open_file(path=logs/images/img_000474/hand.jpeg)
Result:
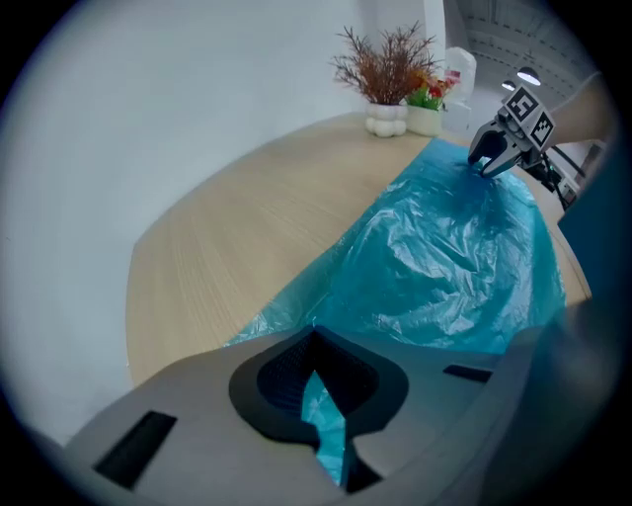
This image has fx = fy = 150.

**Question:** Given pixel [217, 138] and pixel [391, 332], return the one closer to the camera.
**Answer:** pixel [391, 332]

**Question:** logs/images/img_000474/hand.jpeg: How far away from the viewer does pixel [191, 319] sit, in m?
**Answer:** roughly 0.134 m

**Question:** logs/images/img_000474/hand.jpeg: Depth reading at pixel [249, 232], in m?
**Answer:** roughly 0.191 m

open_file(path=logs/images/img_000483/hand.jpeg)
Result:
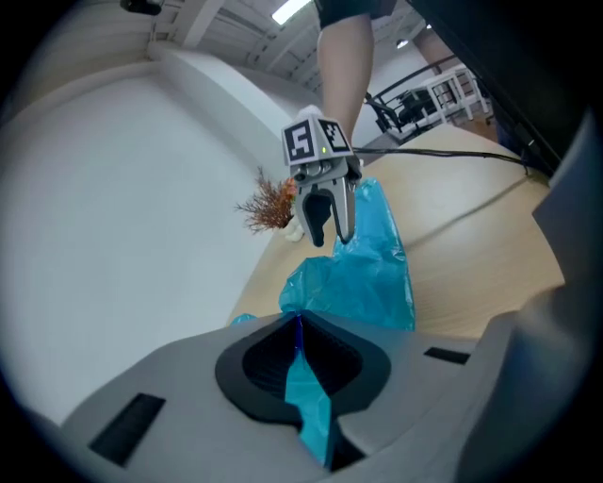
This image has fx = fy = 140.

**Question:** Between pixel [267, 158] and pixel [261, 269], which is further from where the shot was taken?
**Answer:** pixel [267, 158]

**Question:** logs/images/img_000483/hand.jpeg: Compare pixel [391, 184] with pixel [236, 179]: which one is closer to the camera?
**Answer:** pixel [391, 184]

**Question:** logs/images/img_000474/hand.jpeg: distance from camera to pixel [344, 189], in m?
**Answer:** roughly 0.209 m

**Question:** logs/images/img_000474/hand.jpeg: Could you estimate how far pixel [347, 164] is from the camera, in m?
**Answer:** roughly 0.250 m

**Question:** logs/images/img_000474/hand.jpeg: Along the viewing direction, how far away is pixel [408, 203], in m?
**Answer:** roughly 0.159 m

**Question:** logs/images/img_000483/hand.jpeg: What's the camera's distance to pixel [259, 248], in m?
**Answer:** roughly 0.803 m

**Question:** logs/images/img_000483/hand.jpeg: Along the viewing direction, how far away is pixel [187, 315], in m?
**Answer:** roughly 0.462 m

